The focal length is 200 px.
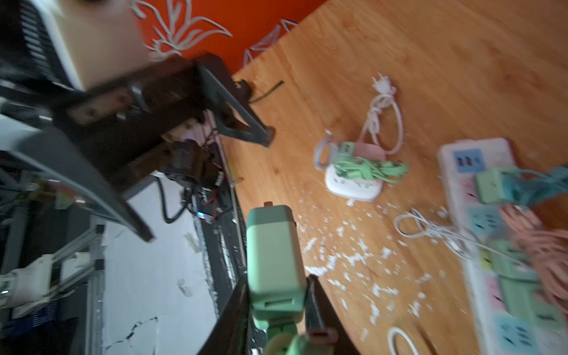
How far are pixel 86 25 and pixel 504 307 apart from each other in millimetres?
479

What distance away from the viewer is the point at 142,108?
15.2 centimetres

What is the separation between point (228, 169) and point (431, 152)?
1.445ft

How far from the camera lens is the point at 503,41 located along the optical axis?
35.6 centimetres

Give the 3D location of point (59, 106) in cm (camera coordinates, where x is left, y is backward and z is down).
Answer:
(13.6, -12.4, -3.8)

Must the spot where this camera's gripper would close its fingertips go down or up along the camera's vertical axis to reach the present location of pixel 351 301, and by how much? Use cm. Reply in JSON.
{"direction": "down", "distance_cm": 15.8}

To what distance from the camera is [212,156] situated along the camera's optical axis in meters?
0.554

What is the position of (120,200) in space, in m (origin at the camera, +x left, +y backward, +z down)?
(0.085, -0.108, 0.015)

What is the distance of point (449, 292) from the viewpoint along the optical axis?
11.63 inches

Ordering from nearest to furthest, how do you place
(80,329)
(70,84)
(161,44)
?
(70,84) < (161,44) < (80,329)

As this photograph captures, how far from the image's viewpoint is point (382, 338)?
0.311m

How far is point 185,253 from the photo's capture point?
0.507 meters

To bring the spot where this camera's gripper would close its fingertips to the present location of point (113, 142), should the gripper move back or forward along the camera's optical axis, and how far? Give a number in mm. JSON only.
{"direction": "forward", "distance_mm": 58}

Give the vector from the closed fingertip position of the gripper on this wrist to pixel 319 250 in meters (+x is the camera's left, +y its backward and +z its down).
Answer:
(-0.082, -0.289, 0.092)

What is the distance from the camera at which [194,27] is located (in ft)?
1.737

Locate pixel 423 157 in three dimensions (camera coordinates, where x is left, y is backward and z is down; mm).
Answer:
(-262, -356, -24)

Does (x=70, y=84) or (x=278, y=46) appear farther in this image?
(x=278, y=46)

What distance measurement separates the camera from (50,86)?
0.445 ft

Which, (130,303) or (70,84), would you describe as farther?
(130,303)

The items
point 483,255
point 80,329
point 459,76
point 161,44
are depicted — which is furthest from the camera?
point 80,329

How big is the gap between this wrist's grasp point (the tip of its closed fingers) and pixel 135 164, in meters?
0.144

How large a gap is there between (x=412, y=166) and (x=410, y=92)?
0.147 metres

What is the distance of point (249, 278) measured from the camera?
87 mm

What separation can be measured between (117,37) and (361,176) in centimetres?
28.3

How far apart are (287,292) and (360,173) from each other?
232 mm

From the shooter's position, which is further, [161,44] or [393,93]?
[161,44]

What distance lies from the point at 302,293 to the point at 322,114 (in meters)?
0.429
